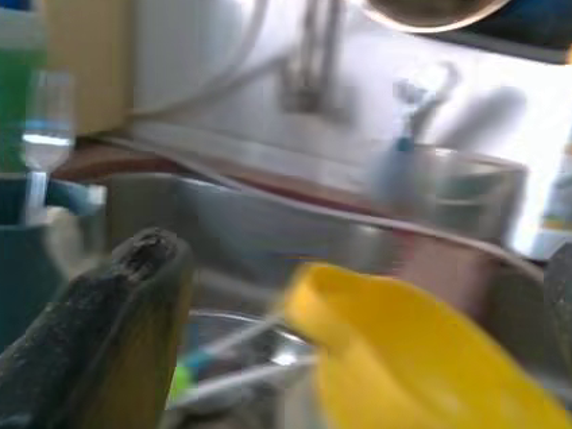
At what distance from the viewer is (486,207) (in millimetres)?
563

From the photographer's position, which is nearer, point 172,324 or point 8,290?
point 172,324

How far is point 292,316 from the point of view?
22.4 centimetres

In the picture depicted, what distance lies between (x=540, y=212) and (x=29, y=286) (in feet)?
1.568

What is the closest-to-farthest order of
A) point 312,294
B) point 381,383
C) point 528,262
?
1. point 381,383
2. point 312,294
3. point 528,262

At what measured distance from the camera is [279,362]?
11.96 inches

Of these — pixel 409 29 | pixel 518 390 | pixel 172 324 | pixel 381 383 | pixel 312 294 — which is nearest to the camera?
pixel 172 324

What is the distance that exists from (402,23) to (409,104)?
103 millimetres

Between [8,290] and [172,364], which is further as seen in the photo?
[8,290]

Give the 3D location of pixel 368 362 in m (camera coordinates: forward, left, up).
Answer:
(0.200, -0.031, -0.055)

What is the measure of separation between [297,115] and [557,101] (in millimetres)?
333

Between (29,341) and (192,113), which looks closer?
(29,341)

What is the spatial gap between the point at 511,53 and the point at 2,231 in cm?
55.6

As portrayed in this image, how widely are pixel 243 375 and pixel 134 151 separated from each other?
55.1cm

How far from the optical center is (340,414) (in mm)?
214

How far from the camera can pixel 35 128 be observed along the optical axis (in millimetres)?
333

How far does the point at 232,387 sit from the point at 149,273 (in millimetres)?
219

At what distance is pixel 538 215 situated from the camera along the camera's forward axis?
54.7cm

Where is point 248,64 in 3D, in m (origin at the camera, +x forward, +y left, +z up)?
(0.753, 0.050, 0.205)

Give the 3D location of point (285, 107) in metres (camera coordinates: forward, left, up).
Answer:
(0.742, 0.000, 0.145)

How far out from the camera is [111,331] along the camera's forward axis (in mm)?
67

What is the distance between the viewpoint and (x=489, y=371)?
0.854 feet

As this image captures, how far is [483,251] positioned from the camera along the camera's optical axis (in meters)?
0.567
